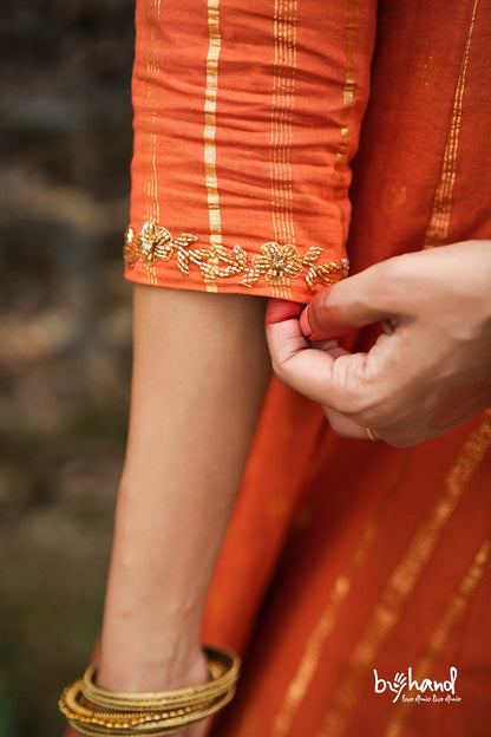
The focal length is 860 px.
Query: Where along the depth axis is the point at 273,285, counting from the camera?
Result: About 0.309 m.
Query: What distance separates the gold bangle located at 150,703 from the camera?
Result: About 0.348 m.
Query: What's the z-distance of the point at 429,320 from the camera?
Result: About 0.282 m.
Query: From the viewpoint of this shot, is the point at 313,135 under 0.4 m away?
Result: Yes.
